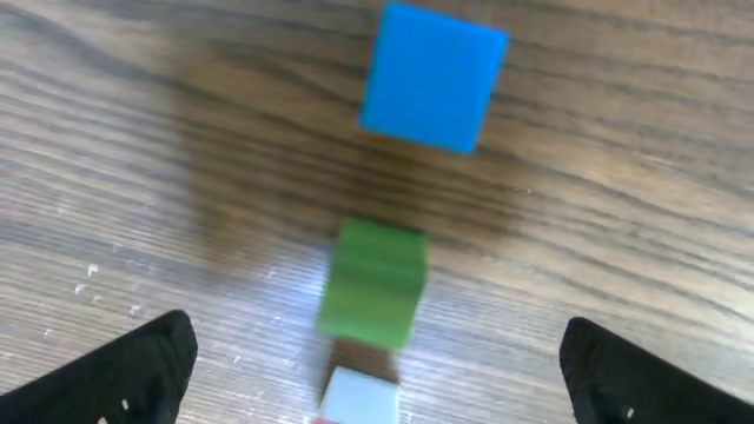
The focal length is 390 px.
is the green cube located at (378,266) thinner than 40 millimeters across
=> yes
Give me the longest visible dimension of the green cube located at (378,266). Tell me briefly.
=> The real-world length of the green cube located at (378,266) comes to approximately 36 millimeters.
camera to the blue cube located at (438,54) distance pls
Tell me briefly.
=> The blue cube located at (438,54) appears at a camera distance of 81 millimeters.
